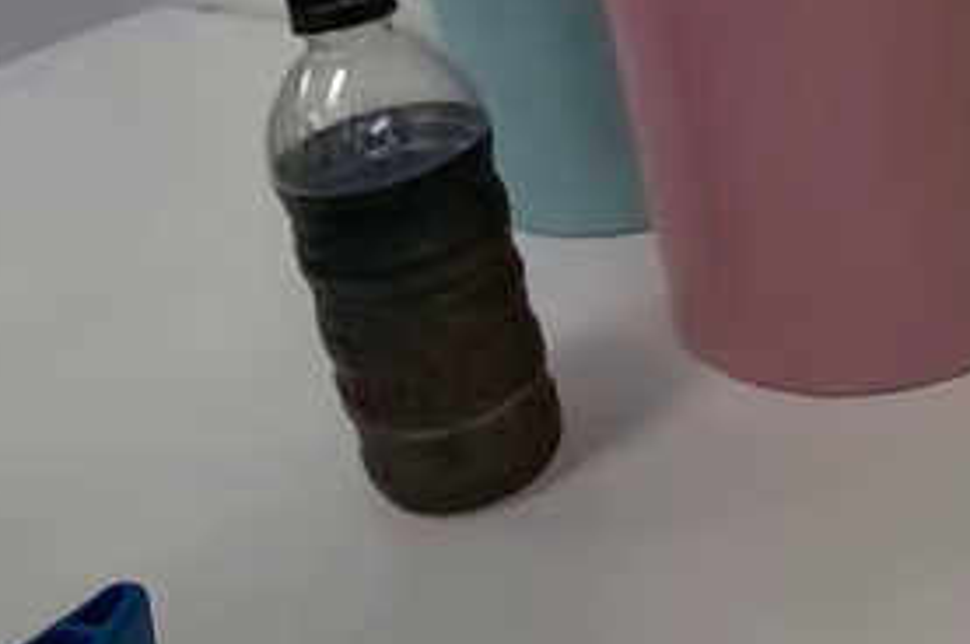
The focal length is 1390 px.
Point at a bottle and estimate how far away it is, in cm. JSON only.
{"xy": [390, 183], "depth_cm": 39.6}
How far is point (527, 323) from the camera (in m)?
0.446
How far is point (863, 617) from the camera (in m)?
0.375
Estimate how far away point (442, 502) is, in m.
0.446
